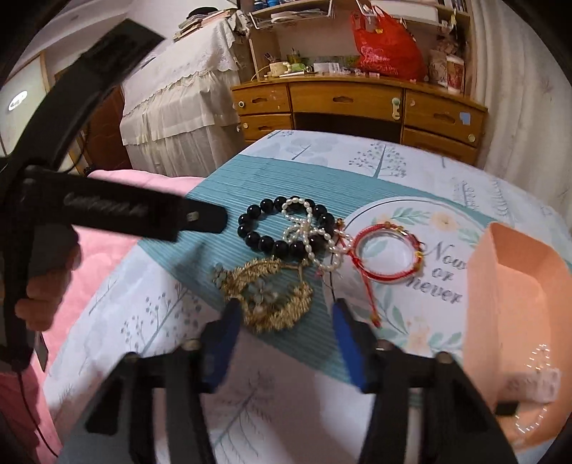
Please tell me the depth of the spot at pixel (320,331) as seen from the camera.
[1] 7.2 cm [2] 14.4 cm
[2]
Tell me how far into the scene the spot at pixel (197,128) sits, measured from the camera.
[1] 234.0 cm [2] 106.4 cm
[2]
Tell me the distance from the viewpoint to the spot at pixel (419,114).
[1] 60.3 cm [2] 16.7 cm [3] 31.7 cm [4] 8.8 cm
[1]
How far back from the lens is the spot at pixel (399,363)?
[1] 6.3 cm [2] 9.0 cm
[1]
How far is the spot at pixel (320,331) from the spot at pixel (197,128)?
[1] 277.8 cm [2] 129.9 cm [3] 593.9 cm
[2]
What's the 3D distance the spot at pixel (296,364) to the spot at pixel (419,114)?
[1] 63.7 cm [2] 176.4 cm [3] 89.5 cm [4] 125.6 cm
[3]
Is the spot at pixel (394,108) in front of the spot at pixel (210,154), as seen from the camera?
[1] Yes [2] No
[1]
